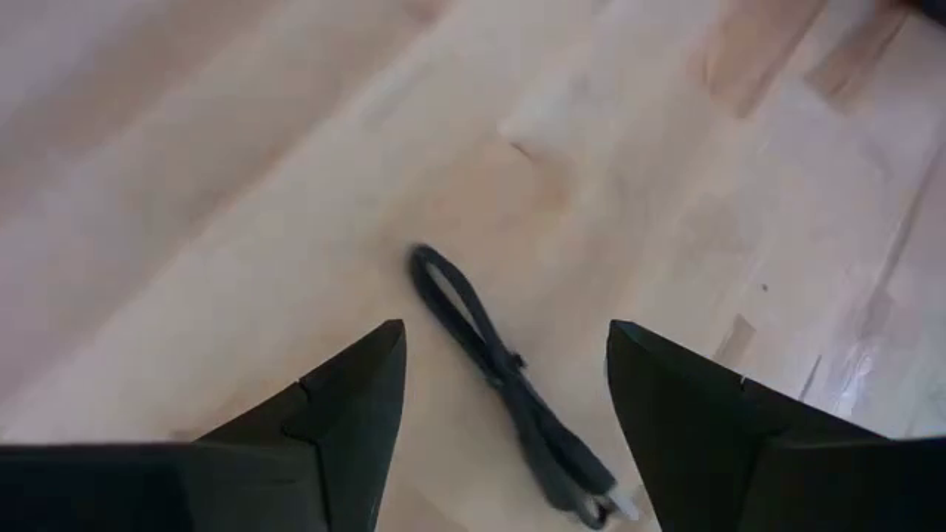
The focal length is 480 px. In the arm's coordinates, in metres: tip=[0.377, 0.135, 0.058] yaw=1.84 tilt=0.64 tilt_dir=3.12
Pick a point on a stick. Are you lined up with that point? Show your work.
Stick: pixel (510, 383)
Where the gripper would land if it went straight down: (460, 362)
Gap right in the image ≈ 0.016 m
Gap up in the image ≈ -0.007 m
Image right, in the arm's axes = (cos(yaw), sin(yaw)) = (cos(1.84), sin(1.84)) = (-0.266, 0.964)
Image up, in the arm's axes = (-sin(yaw), cos(yaw)) = (-0.964, -0.266)
Move = gap right * image right + gap up * image up = 0.016 * (-0.266, 0.964) + (-0.007) * (-0.964, -0.266) = (0.002, 0.017) m
Target = tip + move = (0.377, 0.135) + (0.002, 0.017) = (0.379, 0.152) m
Distance to move = sqrt(0.002^2 + 0.017^2) = 0.017 m
Lined up (within 0.02 m)? 0.017 < 0.02, so yes
